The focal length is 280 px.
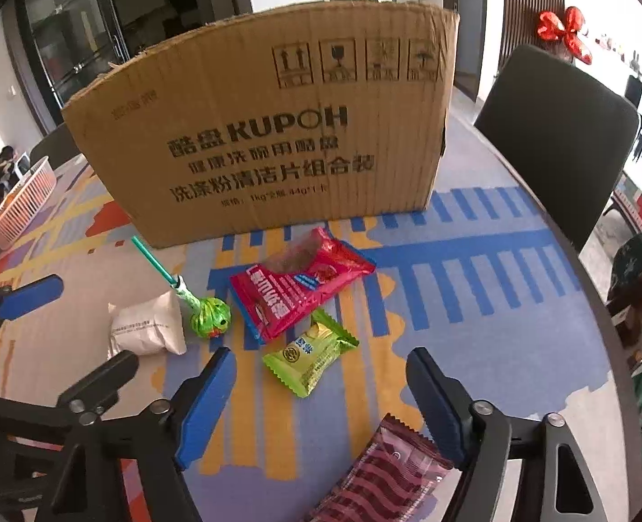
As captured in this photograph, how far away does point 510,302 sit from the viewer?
0.492 ft

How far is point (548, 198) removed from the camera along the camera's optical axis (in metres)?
0.44

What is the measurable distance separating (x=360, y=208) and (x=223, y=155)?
0.330 ft

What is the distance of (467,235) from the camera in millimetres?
186

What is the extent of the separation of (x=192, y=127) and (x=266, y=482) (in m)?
0.19

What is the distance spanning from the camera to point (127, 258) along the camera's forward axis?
214 millimetres

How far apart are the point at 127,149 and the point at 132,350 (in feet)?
0.41

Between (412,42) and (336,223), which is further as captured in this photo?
(336,223)

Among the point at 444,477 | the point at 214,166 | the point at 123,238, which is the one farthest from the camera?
the point at 123,238

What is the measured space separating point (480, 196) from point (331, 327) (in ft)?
0.57

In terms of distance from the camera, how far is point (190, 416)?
0.213 ft

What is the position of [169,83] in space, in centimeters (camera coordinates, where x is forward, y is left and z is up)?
(10.3, 7.5, 9.0)

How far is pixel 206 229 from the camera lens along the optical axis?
200 mm

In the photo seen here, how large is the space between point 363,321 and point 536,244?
0.509 ft

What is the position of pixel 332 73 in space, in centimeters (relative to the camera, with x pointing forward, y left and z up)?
(11.3, -0.6, 9.1)

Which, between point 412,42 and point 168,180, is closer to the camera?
point 412,42

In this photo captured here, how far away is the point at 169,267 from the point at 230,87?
14.7 cm

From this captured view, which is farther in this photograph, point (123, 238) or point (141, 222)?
point (123, 238)

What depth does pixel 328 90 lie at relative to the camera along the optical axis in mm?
120

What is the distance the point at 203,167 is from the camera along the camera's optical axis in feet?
0.50

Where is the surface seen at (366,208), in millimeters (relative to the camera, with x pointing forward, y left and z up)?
(196, -33, 38)

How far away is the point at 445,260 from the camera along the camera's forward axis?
17.5 cm

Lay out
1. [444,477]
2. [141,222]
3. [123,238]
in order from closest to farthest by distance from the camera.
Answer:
[444,477] → [141,222] → [123,238]
